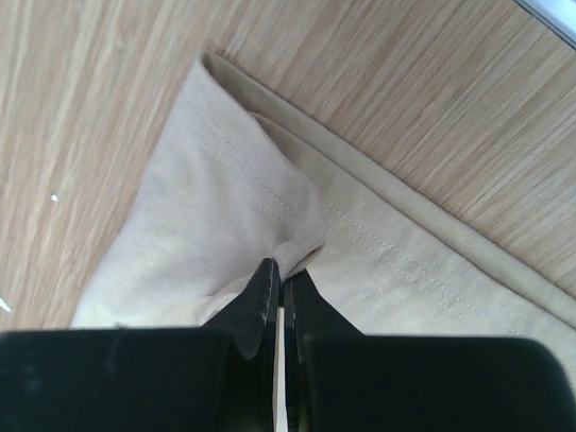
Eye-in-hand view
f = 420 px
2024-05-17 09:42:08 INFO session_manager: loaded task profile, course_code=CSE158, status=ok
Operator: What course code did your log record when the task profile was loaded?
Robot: CSE158
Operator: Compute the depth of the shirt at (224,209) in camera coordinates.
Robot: Around 17.4 cm.
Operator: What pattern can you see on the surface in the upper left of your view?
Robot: Streaky wood grain
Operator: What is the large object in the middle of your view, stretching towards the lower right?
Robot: It is a piece of beige fabric with stitched edges, which looks like a garment.
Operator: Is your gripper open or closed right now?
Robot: It is closed, with the fingertips pinched together.
